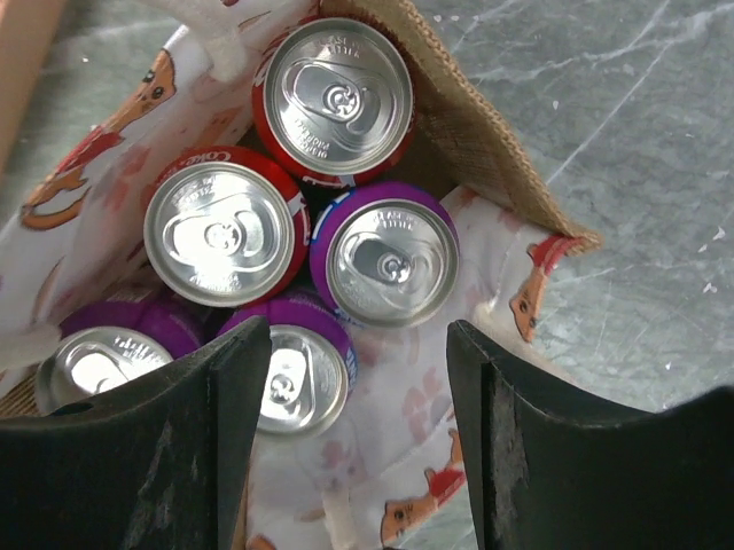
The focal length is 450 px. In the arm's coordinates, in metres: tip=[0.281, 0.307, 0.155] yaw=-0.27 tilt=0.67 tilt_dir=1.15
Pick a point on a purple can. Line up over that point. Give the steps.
Purple can: at (392, 261)
Where the gripper would land: (357, 295)
Offset right in the picture ≈ 0.014 m
Offset up in the picture ≈ 0.013 m
Picture right, in the arm's axes = (cos(yaw), sin(yaw)) = (cos(-0.27), sin(-0.27)) = (0.964, -0.267)
Picture up, in the arm's axes = (-sin(yaw), cos(yaw)) = (0.267, 0.964)
Move = offset right · picture right + offset up · picture up = 0.014 · (0.964, -0.267) + 0.013 · (0.267, 0.964) = (0.017, 0.009) m
New position = tip + move = (0.281, 0.307) + (0.017, 0.009) = (0.298, 0.316) m
Distance to move = √(0.017² + 0.009²) = 0.019 m
Lined up to begin with (within 0.02 m)? 0.019 < 0.02, so yes
